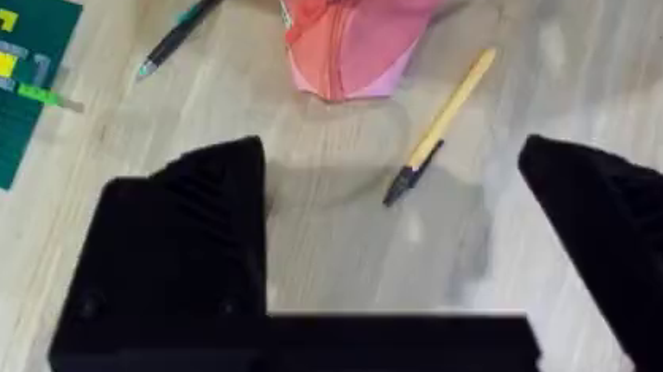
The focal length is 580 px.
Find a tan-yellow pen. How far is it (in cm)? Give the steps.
Location: (427, 148)
Edge pixels: (389, 205), (493, 47)
Size in the image = sqrt((493 - 389)^2 + (205 - 47)^2) = 189 px
Physical size ≈ 14.4 cm
Depth = focal length * physical size / size in the image = 580 * 14.4 / 189 = 44.2 cm
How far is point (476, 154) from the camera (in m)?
0.43
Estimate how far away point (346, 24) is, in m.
0.37
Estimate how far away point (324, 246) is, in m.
0.43
